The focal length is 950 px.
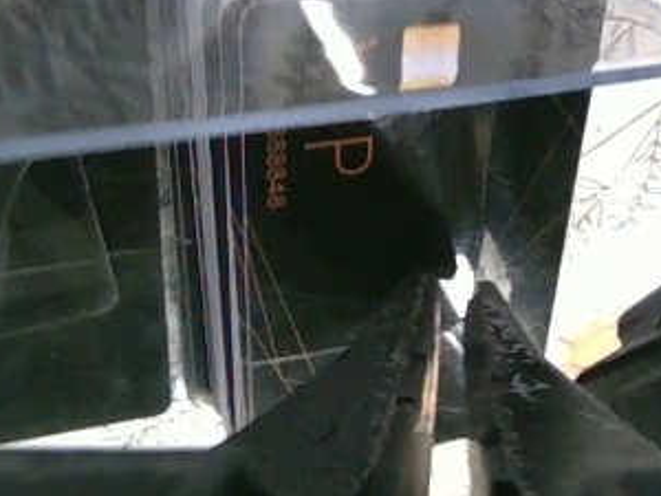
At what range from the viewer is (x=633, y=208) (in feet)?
0.65

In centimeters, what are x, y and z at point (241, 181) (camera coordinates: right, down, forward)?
(-1.2, -1.0, 14.0)

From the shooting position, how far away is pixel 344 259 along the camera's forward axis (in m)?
0.15

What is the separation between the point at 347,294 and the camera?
0.15 meters

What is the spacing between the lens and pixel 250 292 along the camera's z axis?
0.15 meters

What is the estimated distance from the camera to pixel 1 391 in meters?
0.17

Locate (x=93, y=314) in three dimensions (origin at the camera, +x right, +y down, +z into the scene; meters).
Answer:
(-0.039, 0.011, 0.167)

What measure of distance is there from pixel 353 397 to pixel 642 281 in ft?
0.44

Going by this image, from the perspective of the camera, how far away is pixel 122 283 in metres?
0.17

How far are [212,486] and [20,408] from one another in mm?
142

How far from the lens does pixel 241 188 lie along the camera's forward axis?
14.1cm

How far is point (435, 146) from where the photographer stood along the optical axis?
0.14 meters

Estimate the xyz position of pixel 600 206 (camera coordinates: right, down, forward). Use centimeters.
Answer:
(5.7, -0.9, 19.6)

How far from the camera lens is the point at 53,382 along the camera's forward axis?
17.2 cm
